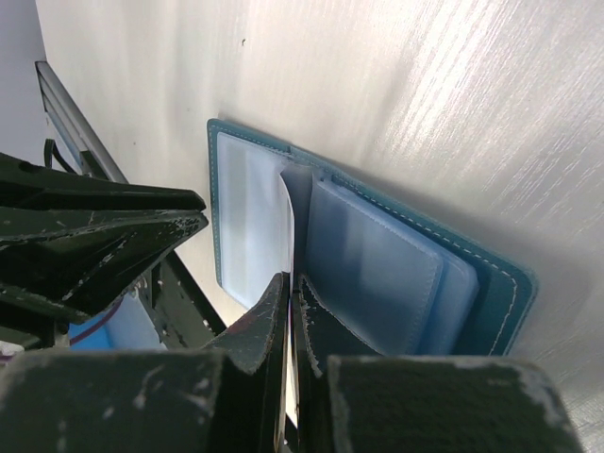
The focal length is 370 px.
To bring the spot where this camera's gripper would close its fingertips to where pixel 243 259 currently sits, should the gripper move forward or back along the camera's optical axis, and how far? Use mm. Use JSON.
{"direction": "forward", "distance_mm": 49}

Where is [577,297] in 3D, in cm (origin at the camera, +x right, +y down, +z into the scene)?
(6.5, 1.6, 8.7)

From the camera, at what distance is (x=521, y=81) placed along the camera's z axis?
0.08 m

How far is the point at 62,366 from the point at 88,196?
16.7cm

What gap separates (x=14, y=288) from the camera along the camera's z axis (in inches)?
6.33

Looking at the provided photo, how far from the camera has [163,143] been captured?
0.25 metres

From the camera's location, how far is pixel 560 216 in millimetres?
85

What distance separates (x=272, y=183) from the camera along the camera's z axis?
161 mm

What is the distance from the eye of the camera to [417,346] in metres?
0.12

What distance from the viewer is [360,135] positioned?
0.12 meters

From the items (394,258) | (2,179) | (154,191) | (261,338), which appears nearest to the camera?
(261,338)

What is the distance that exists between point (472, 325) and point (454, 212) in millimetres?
34

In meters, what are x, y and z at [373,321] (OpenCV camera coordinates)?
(0.026, 0.033, 0.133)

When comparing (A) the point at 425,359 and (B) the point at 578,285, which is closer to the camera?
(A) the point at 425,359

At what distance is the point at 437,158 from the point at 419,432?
8.8 centimetres

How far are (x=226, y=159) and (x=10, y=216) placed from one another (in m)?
0.09

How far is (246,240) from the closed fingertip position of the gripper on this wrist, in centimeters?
5.0

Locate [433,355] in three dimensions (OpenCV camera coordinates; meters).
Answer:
(0.041, 0.040, 0.116)

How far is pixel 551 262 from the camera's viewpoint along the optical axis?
3.51 inches

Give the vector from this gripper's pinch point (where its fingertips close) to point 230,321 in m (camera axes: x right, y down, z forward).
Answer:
(-0.045, 0.042, 0.103)

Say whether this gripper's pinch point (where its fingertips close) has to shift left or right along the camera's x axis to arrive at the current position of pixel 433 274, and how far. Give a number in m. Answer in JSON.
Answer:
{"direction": "right", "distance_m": 0.042}

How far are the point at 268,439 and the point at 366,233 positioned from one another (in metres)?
0.08

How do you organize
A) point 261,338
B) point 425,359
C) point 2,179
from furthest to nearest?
point 2,179
point 261,338
point 425,359

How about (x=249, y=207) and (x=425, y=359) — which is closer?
(x=425, y=359)

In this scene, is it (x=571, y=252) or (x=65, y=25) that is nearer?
(x=571, y=252)

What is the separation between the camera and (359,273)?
13.2 cm

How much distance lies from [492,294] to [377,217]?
4.0cm
